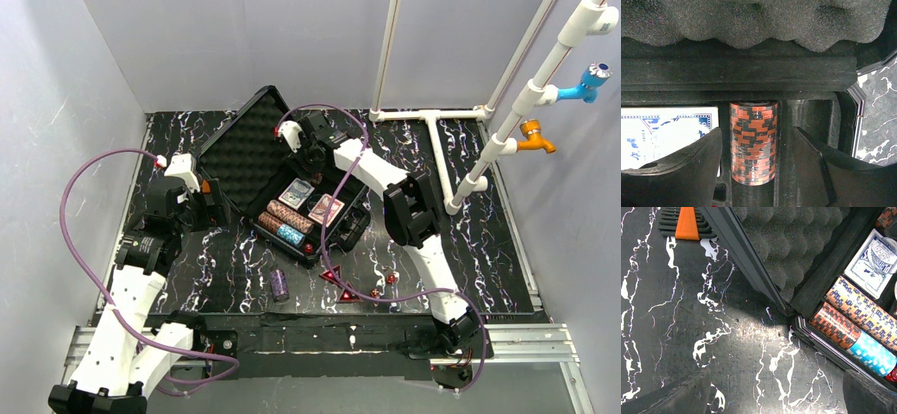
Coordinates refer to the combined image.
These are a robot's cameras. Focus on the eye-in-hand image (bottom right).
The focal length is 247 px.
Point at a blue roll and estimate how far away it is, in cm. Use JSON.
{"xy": [873, 355], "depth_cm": 34.1}
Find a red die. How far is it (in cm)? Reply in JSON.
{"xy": [895, 374], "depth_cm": 36.6}
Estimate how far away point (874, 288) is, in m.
0.365
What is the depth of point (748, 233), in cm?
22.2
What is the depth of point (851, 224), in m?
0.333
